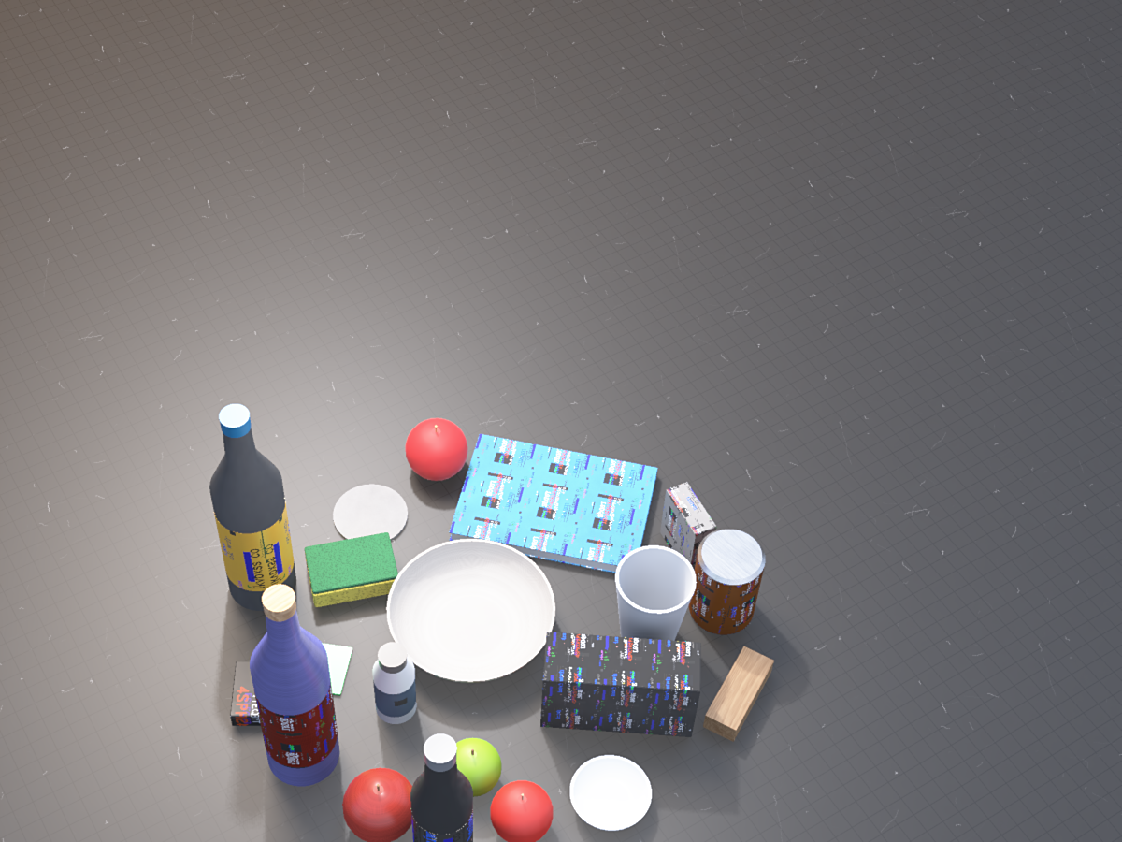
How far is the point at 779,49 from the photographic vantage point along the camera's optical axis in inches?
102.39

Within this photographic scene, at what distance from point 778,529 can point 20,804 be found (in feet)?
2.930

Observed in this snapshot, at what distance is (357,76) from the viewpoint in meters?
2.526

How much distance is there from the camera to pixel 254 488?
1.795m

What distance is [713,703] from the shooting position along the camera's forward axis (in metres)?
1.868

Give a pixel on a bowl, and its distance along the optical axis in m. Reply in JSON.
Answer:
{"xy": [611, 792], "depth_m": 1.821}

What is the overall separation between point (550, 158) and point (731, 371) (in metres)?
0.448

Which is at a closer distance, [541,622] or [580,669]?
[580,669]

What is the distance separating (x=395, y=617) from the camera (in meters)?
1.916

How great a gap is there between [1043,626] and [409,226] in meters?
0.969

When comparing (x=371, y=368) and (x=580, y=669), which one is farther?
(x=371, y=368)

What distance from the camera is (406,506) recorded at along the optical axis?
2042 mm

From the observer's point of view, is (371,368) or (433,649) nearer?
(433,649)

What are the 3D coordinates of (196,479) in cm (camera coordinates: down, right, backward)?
(6.9, -43.2, -206.0)

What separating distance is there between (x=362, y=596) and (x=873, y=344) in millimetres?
746

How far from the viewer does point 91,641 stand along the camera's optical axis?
1916mm

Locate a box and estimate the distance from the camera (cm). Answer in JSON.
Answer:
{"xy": [620, 684], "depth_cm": 179.5}

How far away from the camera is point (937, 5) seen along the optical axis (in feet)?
8.798

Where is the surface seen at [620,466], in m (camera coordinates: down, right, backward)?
(0.054, 0.071, -2.076)
